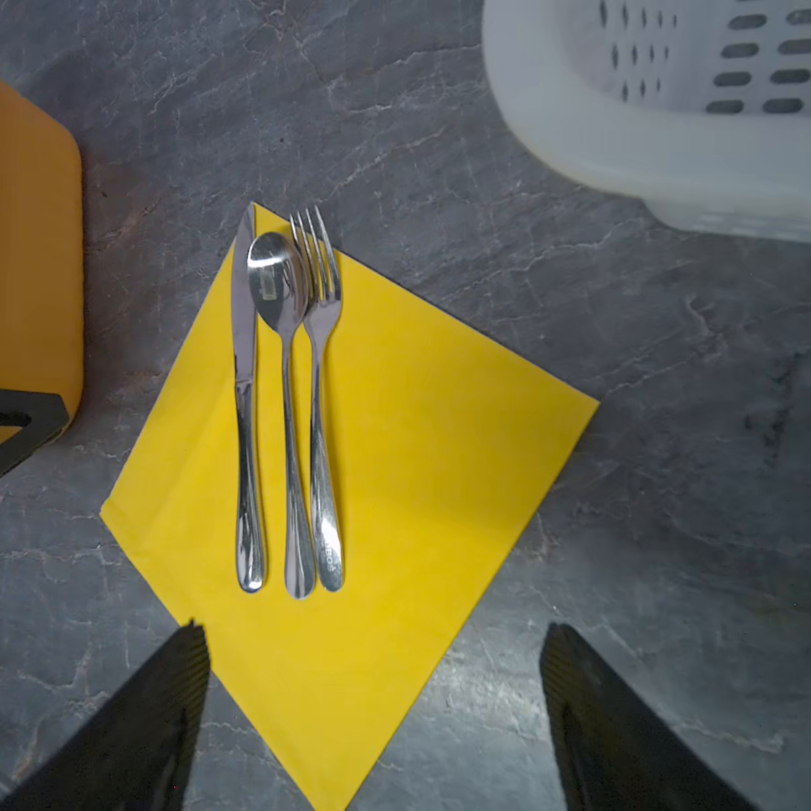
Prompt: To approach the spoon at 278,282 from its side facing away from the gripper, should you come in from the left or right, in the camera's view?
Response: Left

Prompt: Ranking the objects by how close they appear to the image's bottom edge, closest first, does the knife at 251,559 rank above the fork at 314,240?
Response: Yes

